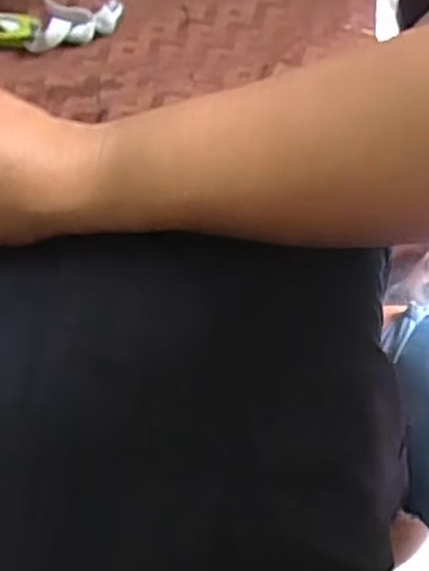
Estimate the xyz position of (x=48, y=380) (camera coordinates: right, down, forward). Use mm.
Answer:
(-72, 41, 323)

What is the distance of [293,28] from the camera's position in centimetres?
44.2

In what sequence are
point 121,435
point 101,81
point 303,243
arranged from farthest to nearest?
point 101,81, point 303,243, point 121,435

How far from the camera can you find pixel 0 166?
1.061 ft

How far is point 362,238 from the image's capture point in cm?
34.4

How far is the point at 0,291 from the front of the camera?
1.117 ft

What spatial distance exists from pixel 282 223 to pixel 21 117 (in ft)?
0.404

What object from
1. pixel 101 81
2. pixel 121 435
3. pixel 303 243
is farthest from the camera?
pixel 101 81

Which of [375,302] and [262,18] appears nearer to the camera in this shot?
[375,302]

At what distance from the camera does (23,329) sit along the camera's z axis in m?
0.331

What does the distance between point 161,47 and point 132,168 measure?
13.8 centimetres

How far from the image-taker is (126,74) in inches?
16.41

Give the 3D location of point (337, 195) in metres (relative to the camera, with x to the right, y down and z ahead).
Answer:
(0.051, -0.037, 0.326)

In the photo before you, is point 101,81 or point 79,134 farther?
point 101,81

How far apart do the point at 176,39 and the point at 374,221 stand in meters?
0.175

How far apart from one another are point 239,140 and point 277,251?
0.057 meters

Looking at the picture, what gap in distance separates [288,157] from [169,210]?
5.5 centimetres

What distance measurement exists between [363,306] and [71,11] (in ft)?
0.752

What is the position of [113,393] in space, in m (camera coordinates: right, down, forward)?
(-0.044, 0.047, 0.323)

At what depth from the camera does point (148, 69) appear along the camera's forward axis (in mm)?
423

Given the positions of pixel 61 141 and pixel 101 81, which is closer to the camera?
pixel 61 141

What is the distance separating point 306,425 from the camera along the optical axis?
1.075ft

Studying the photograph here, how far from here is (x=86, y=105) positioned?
40.7cm
